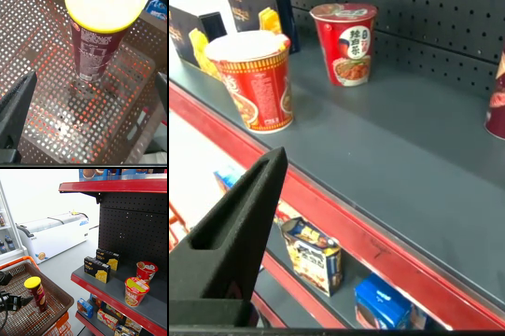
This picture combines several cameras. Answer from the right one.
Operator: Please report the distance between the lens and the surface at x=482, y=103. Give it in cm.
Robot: 47.4 cm
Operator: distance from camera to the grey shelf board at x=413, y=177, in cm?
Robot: 37.6 cm
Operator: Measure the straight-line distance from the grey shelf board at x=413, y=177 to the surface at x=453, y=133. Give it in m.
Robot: 0.109 m
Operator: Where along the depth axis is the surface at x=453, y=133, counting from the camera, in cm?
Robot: 42.8 cm
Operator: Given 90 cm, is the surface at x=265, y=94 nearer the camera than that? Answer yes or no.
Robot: yes
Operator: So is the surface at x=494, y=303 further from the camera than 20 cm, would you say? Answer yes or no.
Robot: yes
